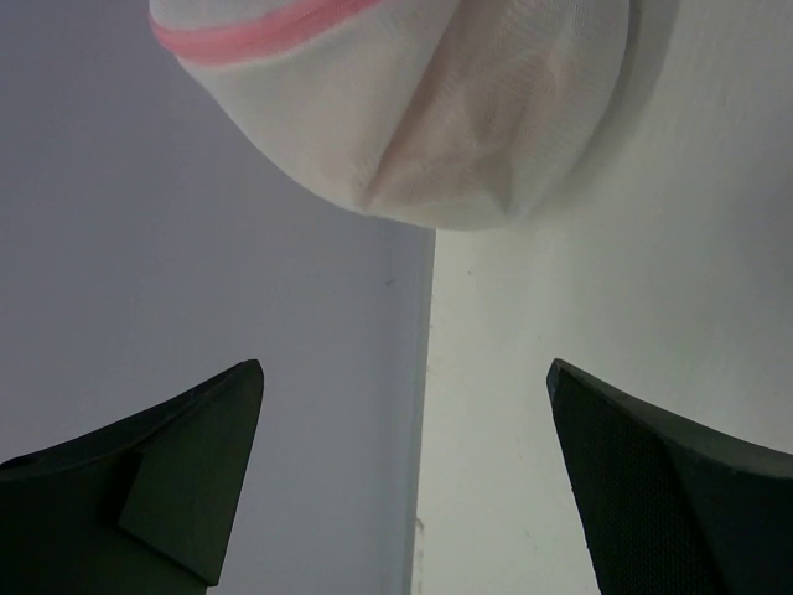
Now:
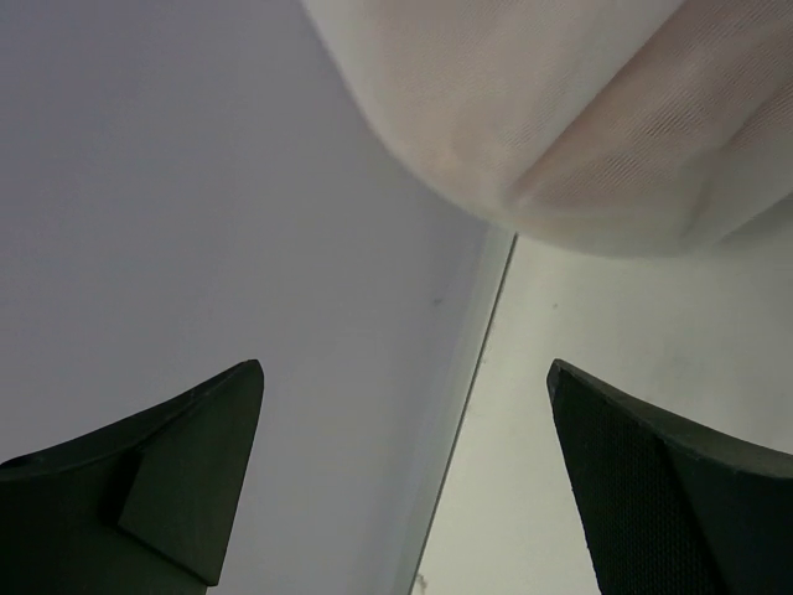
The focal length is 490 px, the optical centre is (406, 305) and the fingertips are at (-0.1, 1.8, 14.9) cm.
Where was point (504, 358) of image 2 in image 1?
[446, 323]
